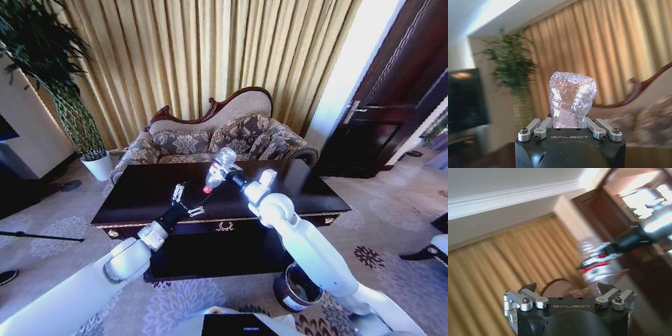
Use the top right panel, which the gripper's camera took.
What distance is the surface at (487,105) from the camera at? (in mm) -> 2245
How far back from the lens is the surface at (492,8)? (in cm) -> 202.6
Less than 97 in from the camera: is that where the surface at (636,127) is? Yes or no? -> yes
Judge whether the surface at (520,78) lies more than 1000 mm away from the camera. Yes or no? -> yes
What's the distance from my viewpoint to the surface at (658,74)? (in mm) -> 1385
